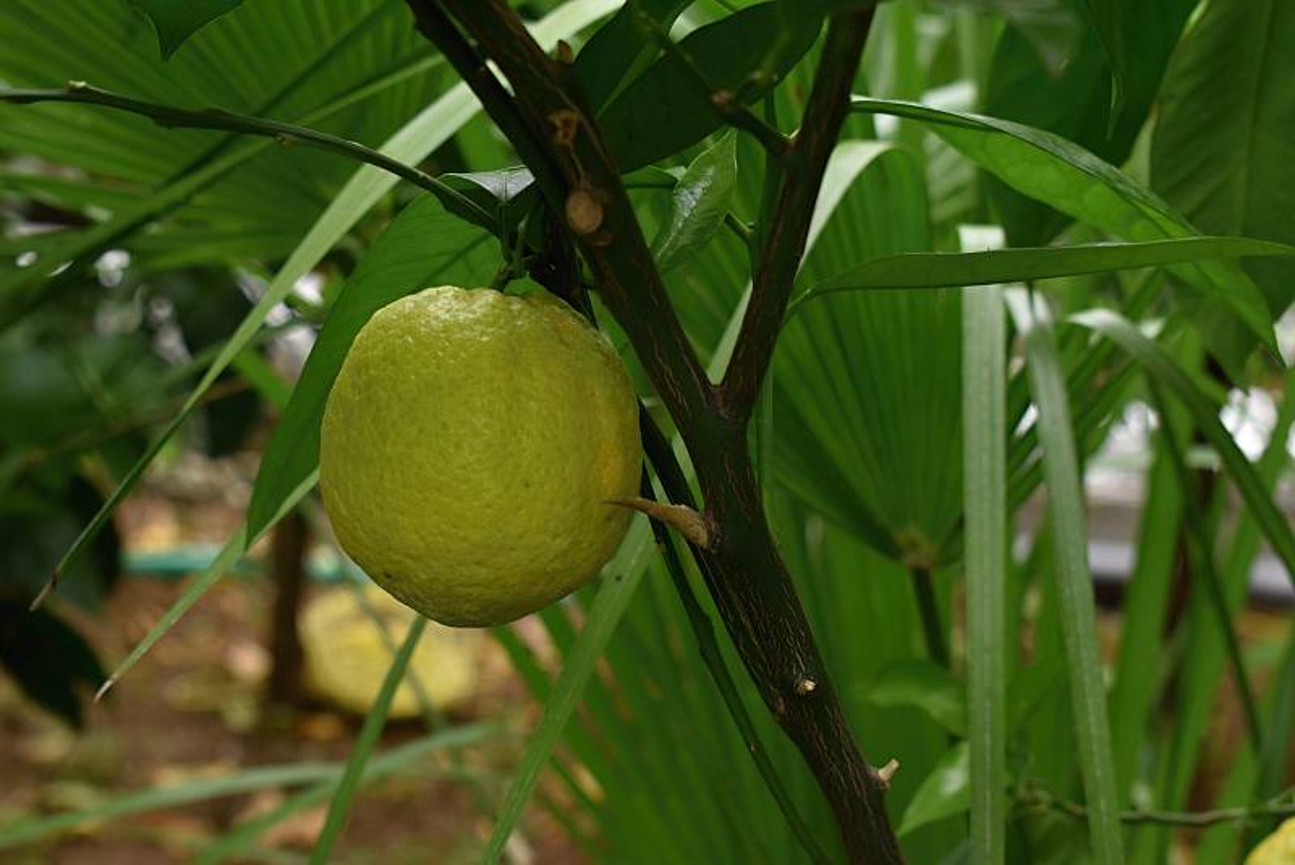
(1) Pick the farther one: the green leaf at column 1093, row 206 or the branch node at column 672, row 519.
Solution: green leaf
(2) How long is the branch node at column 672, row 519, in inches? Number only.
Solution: 1
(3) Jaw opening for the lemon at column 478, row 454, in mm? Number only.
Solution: 86
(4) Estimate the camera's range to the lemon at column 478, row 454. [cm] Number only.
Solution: 55
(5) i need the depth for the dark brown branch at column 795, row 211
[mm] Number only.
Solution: 536
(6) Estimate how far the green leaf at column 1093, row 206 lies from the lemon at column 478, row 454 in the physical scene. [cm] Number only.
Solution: 22
